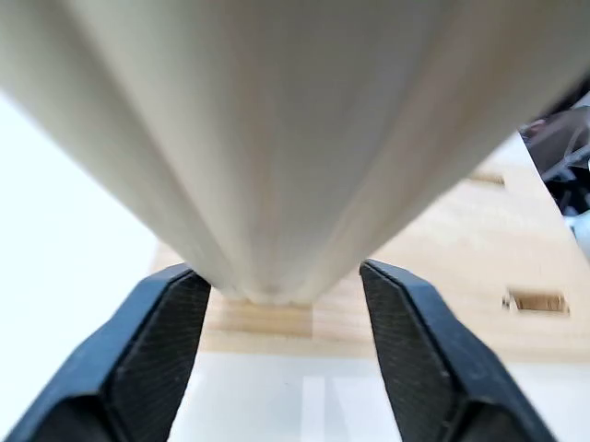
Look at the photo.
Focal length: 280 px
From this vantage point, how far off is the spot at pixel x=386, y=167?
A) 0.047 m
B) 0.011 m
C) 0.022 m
A)
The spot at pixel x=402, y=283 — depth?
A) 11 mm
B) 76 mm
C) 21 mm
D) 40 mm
B)
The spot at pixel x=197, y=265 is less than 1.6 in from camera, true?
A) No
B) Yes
A)
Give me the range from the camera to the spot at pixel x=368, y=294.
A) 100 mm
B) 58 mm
A)
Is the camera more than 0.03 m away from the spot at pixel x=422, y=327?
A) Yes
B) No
A)
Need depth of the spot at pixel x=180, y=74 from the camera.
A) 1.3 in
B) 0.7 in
A)
